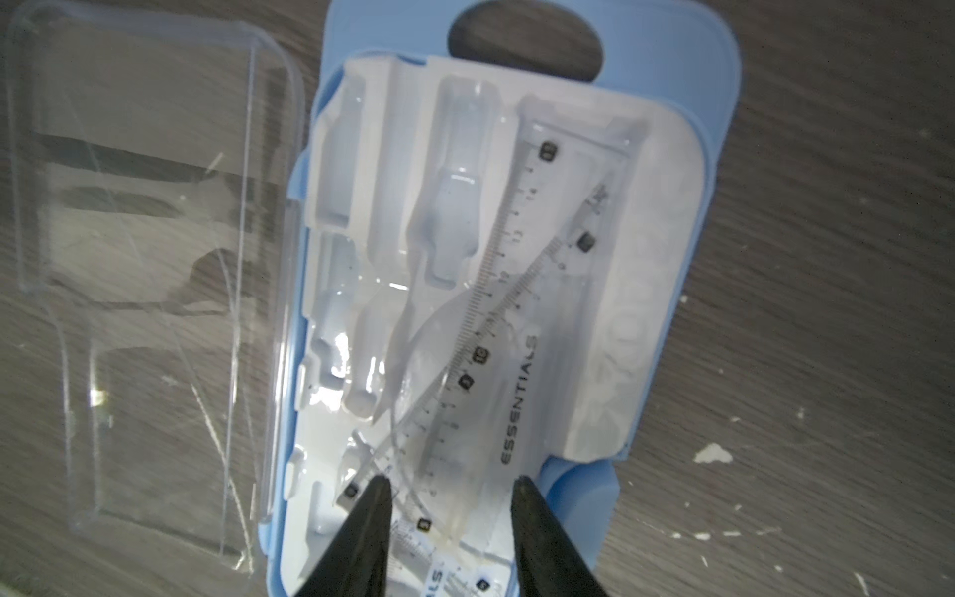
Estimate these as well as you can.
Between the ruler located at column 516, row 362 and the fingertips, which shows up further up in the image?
The ruler located at column 516, row 362

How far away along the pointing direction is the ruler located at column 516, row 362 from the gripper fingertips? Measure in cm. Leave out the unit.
1

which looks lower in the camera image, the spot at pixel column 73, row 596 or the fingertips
The spot at pixel column 73, row 596

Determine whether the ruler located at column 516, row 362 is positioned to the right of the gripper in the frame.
Yes

